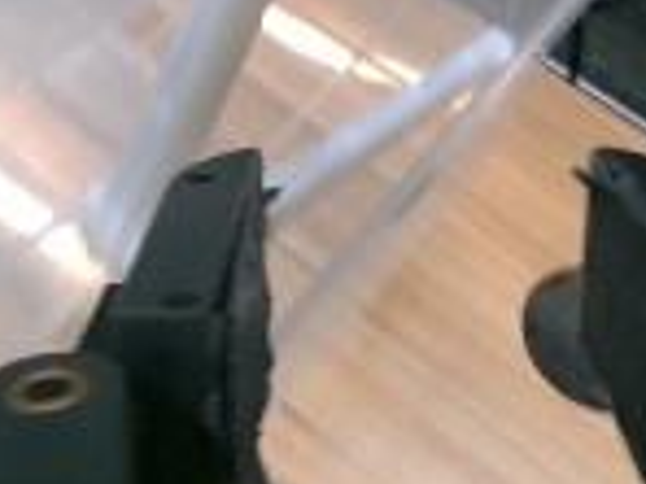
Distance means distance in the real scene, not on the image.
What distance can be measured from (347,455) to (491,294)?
7.0 centimetres

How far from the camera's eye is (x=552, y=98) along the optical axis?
34.1 centimetres

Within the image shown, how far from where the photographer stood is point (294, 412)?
0.873ft

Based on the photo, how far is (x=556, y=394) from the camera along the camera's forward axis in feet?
0.921

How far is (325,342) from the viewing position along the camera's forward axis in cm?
27.8

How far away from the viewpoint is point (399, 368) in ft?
0.911

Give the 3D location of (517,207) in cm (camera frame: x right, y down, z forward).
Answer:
(6.5, -1.2, 31.3)

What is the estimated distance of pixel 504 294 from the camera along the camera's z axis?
0.296 metres

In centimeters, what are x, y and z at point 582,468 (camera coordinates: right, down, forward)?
(7.3, 6.3, 27.0)

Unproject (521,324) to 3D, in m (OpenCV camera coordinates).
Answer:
(0.061, 0.025, 0.291)

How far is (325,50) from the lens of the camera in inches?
13.09

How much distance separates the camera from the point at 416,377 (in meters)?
0.277

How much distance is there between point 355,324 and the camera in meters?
0.283
